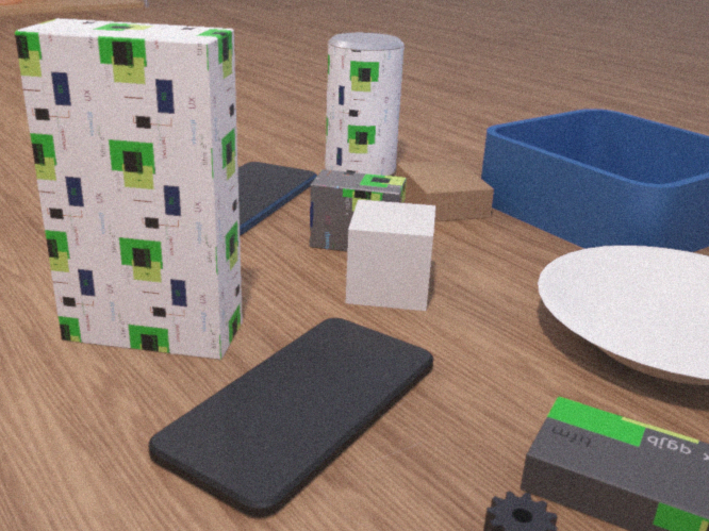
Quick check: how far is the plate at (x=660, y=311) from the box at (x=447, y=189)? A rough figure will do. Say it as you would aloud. nineteen centimetres
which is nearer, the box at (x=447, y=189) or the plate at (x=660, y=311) the plate
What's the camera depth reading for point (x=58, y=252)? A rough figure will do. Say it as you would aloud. forty-one centimetres
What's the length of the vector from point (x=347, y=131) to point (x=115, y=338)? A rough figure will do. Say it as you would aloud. thirty-two centimetres
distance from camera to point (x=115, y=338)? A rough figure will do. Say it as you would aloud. forty-three centimetres
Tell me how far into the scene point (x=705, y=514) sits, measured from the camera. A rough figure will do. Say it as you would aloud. thirty centimetres
